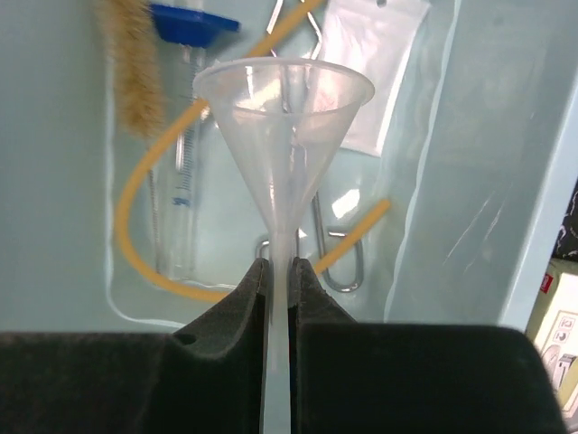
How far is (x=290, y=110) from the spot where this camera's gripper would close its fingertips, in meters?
0.06

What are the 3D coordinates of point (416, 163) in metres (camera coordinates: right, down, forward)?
(0.077, -0.032, 0.234)

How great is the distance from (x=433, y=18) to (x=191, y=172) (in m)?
0.18

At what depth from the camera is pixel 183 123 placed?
238 millimetres

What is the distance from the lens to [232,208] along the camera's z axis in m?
0.27

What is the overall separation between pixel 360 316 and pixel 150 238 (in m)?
0.16

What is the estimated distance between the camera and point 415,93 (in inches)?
9.52

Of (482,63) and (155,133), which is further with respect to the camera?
(155,133)

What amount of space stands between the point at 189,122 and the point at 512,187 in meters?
0.18

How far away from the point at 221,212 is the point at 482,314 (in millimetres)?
179

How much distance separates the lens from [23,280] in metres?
0.17

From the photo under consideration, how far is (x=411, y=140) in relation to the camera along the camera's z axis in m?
0.24

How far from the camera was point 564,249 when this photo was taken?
279 millimetres

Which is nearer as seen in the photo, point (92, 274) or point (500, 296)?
point (500, 296)

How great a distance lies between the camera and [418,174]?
0.23 metres

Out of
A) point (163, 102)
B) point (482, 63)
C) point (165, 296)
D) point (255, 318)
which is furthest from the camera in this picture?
point (165, 296)

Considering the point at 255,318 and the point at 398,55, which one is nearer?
the point at 255,318

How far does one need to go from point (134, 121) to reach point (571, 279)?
0.29 meters

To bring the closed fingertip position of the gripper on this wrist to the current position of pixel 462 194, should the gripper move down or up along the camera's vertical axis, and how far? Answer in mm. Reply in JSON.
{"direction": "up", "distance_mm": 29}

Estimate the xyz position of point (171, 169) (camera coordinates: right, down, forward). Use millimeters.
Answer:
(-76, -31, 257)

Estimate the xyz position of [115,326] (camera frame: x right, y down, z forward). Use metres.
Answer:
(-0.109, 0.069, 0.247)

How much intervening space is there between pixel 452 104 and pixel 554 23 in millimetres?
75

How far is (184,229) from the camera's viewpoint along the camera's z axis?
0.900ft

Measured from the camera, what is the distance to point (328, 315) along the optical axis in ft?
0.29

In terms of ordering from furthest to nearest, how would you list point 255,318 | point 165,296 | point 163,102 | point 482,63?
1. point 165,296
2. point 163,102
3. point 482,63
4. point 255,318

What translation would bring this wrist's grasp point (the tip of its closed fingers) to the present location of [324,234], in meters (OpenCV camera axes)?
(0.028, -0.007, 0.126)

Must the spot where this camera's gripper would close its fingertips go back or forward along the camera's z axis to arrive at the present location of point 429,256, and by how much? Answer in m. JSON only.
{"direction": "forward", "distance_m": 0.055}
